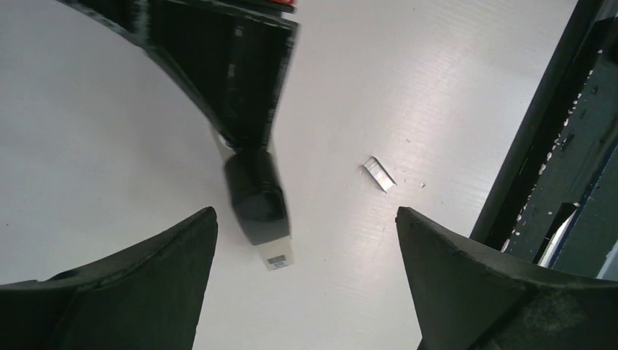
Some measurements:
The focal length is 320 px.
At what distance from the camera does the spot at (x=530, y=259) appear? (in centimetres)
32.9
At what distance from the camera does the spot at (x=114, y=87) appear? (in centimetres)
25.0
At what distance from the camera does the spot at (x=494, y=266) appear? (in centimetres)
7.7
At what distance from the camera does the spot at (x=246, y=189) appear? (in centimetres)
14.4
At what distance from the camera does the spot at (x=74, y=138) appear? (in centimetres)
25.5
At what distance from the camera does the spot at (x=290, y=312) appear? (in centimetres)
31.5
